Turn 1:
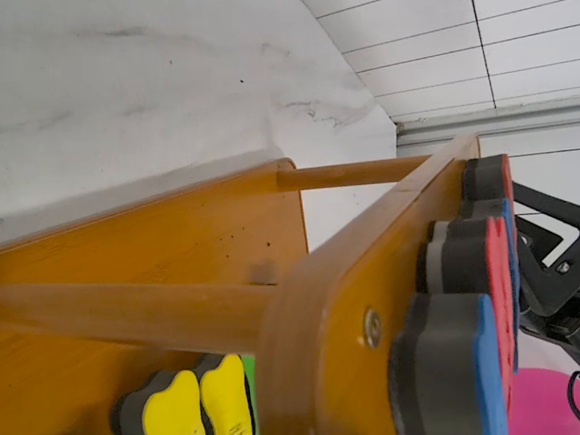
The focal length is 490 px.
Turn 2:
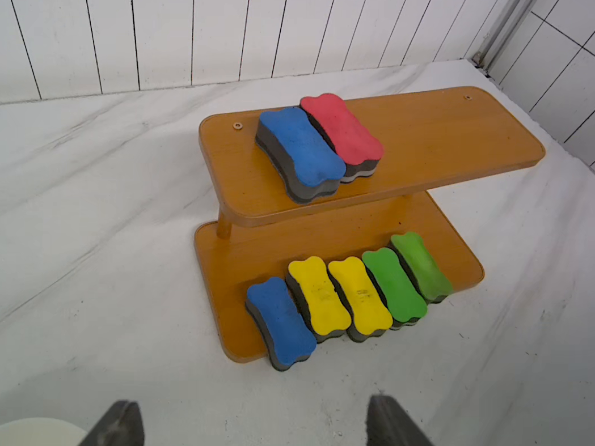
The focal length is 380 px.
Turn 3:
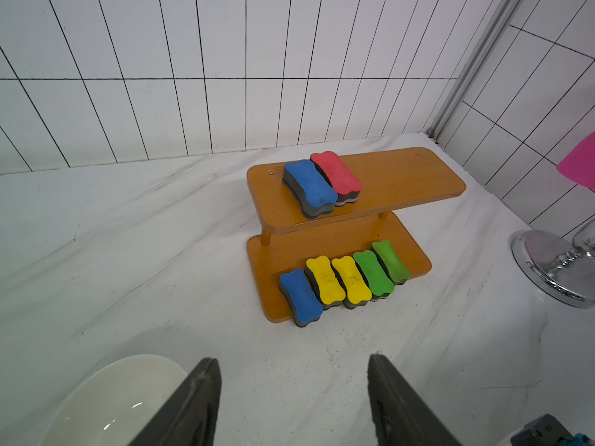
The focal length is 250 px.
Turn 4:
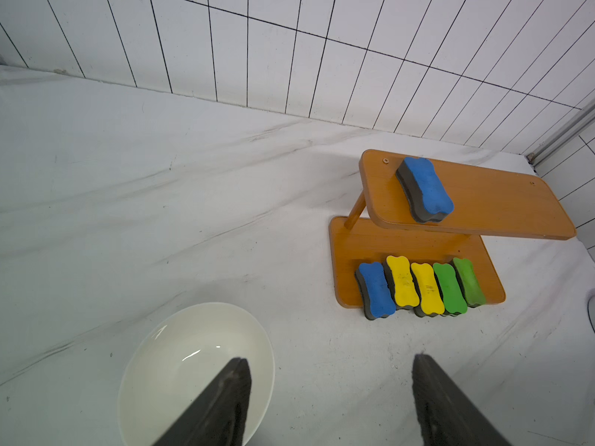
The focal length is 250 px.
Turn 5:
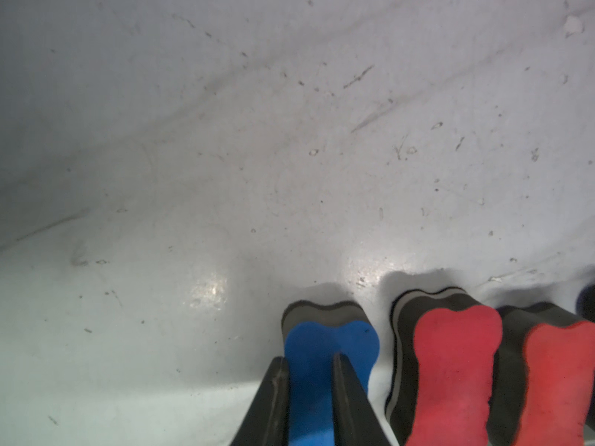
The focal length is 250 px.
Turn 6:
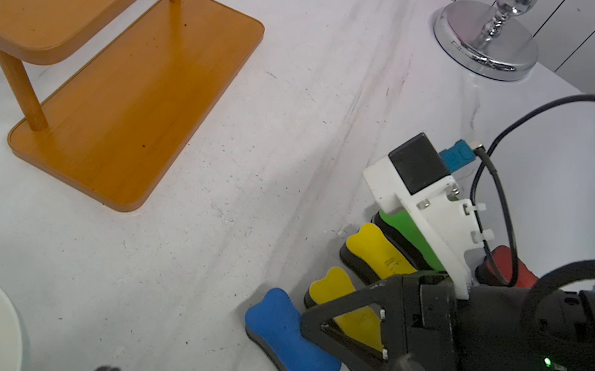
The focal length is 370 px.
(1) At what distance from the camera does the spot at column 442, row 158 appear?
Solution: ~231mm
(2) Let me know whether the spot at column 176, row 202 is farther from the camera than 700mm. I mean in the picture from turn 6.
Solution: nope
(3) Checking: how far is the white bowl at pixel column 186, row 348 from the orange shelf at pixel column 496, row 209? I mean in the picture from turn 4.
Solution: ~380mm
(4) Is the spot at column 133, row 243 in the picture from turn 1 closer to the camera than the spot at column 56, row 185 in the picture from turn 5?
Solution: nope
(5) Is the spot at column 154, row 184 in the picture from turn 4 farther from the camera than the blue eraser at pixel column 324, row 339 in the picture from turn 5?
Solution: yep
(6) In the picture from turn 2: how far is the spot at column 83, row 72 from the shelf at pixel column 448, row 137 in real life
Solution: ~437mm
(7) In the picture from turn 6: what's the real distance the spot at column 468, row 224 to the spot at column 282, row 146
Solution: ~204mm
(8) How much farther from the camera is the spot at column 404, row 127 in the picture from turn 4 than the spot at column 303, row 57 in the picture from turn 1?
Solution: 117mm
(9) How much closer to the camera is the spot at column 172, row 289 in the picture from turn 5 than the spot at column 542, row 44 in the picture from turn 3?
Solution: 460mm
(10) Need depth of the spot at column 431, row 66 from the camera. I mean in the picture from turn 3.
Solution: ~642mm
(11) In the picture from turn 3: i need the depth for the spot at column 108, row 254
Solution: ~349mm
